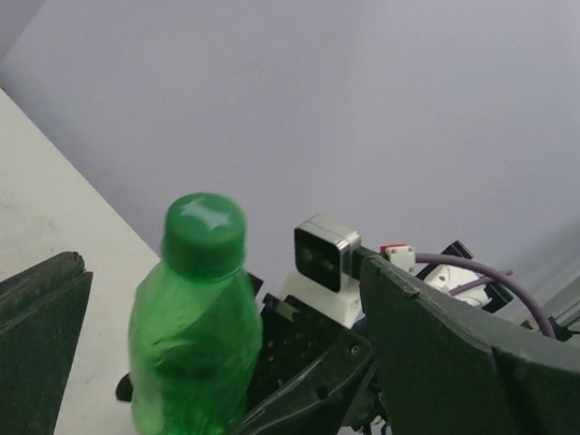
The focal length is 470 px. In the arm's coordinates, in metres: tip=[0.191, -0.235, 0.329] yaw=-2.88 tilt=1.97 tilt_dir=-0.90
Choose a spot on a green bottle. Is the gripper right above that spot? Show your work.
Green bottle: at (197, 321)
Going straight down, the gripper lands: below the image
Gap right in the image ≈ 0.013 m
Gap up in the image ≈ 0.012 m
Image right, in the arm's axes = (cos(yaw), sin(yaw)) = (cos(-2.88), sin(-2.88)) = (-0.966, -0.259)
Image up, in the arm's axes = (-sin(yaw), cos(yaw)) = (0.259, -0.966)
Move = gap right · image right + gap up · image up = 0.013 · (-0.966, -0.259) + 0.012 · (0.259, -0.966) = (-0.009, -0.015) m
New position = tip + move = (0.191, -0.235) + (-0.009, -0.015) = (0.182, -0.250) m
Length of the move = √((-0.009)² + (-0.015)²) = 0.017 m
Lined up (within 0.02 m)? 0.017 < 0.02, so yes
